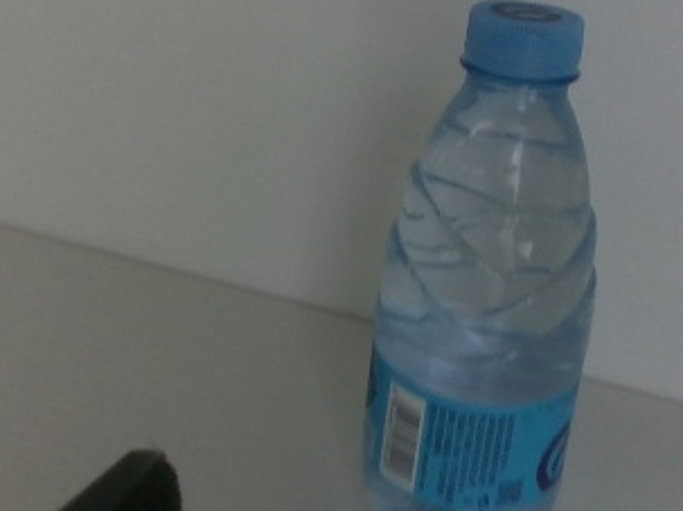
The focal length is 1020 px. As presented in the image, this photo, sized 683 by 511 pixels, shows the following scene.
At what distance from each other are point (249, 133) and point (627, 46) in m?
0.162

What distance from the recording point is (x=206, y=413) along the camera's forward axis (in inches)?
15.45

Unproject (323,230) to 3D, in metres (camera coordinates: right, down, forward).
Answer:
(-0.008, -0.011, 0.448)

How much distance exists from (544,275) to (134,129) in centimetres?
23.1

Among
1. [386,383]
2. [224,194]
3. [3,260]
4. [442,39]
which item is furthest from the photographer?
[3,260]

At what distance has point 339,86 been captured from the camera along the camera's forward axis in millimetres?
414

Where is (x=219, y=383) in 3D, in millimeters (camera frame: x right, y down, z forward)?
(-49, 52, 411)

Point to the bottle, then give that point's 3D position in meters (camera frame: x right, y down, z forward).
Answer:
[483,293], at (0.041, 0.011, 0.291)

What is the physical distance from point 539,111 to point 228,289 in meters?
0.229

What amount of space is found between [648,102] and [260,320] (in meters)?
0.193

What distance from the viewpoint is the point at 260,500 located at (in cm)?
35.0

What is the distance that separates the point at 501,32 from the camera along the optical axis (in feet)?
0.907

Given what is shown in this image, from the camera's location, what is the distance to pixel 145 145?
0.459 meters

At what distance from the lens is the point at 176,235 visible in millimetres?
476

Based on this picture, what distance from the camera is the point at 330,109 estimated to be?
0.420 m

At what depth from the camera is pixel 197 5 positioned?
0.419 metres

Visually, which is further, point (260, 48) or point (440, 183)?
point (260, 48)

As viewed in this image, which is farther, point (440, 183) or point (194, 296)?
point (194, 296)
